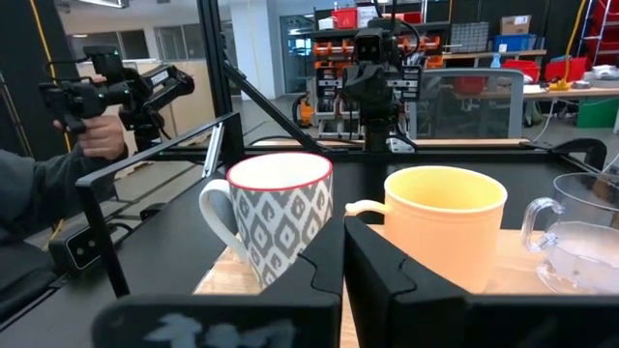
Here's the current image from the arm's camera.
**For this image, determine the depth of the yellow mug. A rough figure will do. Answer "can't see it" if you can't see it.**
0.20 metres

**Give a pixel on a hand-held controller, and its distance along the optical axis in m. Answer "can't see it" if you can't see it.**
(x=75, y=100), 0.49 metres

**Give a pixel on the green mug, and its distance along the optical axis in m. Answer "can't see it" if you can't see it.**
can't see it

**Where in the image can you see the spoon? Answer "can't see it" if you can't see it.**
can't see it

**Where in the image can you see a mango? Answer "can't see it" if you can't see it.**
can't see it

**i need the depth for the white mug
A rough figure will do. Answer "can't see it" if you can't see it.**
0.22 metres

